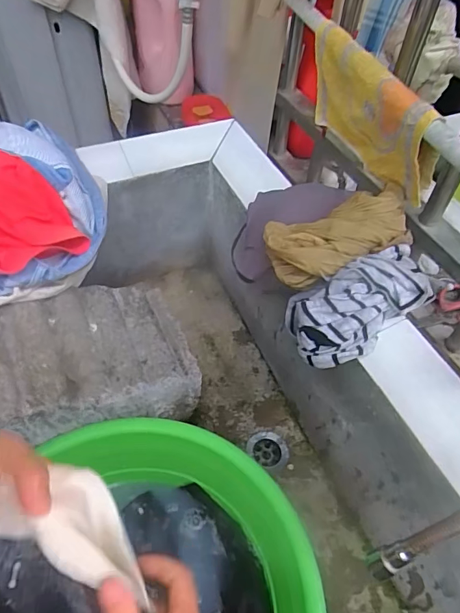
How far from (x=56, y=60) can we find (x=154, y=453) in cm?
90.4

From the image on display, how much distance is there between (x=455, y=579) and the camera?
426mm

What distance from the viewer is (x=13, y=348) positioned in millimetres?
505

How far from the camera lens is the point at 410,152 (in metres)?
0.456

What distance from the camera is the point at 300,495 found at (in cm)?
62.1

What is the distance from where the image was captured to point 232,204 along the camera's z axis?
2.249ft

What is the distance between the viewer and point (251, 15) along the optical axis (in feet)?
2.672

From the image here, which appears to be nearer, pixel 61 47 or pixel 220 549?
pixel 220 549

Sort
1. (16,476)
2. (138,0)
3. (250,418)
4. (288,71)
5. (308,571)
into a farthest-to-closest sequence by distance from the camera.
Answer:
1. (138,0)
2. (288,71)
3. (250,418)
4. (308,571)
5. (16,476)

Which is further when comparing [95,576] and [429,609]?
[429,609]

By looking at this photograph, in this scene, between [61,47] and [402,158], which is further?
[61,47]

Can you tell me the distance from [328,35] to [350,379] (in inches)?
16.38

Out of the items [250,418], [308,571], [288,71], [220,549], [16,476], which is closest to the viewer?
[16,476]

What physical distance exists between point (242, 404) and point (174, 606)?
388mm

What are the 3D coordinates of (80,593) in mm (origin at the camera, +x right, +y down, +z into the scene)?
(-99, 189, 294)

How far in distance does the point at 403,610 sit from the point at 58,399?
1.561 feet

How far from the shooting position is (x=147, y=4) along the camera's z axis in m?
0.962

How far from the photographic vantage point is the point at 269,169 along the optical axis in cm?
62.9

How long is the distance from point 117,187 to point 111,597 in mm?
533

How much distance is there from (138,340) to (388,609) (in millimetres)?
449

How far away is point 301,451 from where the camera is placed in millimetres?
659

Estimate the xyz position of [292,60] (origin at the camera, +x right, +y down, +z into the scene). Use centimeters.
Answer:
(11.9, -46.8, 84.6)

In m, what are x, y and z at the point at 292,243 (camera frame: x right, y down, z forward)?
(0.070, -0.071, 0.497)
